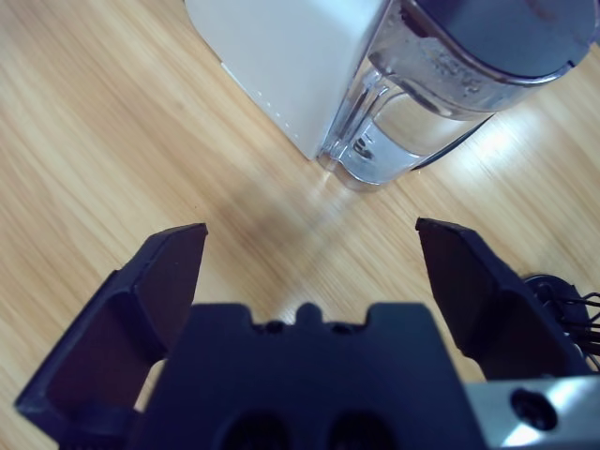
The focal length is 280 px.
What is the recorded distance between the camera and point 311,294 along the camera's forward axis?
0.823 feet

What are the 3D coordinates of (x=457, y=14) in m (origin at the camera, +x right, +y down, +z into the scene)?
(0.058, -0.087, 0.105)

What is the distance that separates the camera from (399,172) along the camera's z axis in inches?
8.71

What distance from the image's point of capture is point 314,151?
9.69 inches

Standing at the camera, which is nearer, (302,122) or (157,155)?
(302,122)

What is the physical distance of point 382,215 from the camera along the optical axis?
0.270m

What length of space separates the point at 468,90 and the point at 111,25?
31.4cm

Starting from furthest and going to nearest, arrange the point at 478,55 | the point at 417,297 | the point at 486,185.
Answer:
the point at 486,185
the point at 417,297
the point at 478,55

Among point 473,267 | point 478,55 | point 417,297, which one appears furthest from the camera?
point 417,297

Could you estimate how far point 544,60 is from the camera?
0.108 meters

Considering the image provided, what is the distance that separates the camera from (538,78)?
10.8 cm

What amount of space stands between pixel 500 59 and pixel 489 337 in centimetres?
10.4

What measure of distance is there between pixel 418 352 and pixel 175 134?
26.8 centimetres

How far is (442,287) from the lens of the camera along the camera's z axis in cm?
10.1

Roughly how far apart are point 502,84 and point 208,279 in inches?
9.02

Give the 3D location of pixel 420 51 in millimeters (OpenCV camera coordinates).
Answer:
(46, -78, 114)

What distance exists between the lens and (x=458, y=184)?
0.286 meters

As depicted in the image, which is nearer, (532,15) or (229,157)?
(532,15)

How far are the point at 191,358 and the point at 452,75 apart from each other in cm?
13.5

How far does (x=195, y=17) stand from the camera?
0.783 ft

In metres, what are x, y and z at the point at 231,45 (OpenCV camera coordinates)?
(-0.062, -0.155, 0.223)

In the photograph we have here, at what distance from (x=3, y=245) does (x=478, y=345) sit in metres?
0.327

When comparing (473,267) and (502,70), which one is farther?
(502,70)
